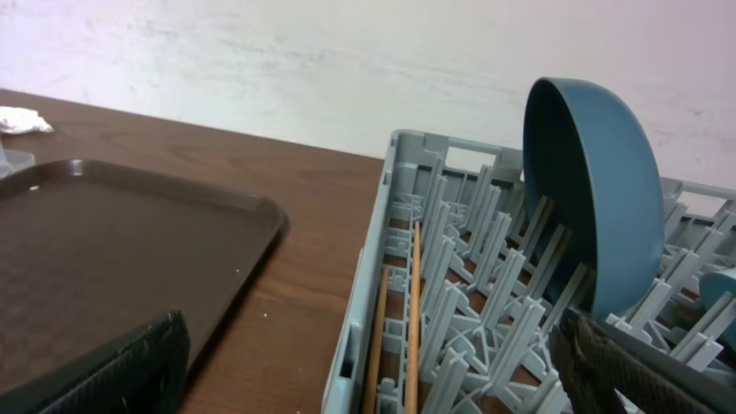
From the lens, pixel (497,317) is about 0.304 m away.
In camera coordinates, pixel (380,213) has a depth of 0.278 m.
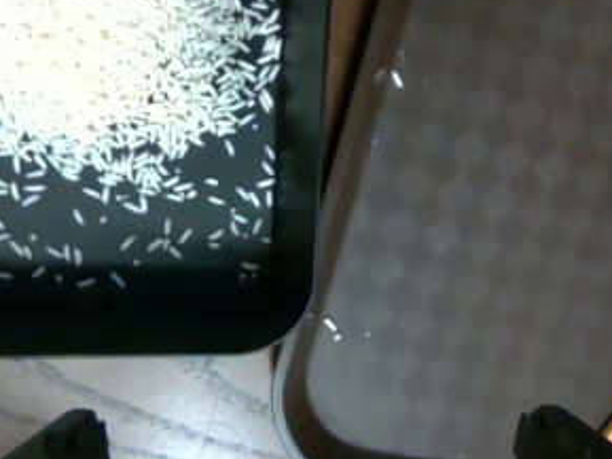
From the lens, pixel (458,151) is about 0.257 m away.
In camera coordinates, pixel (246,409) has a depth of 0.271 m.
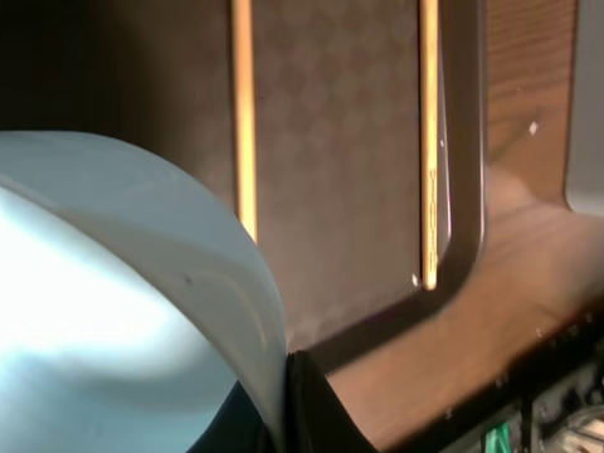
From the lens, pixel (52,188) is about 0.067 m away.
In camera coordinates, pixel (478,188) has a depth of 0.232 m.
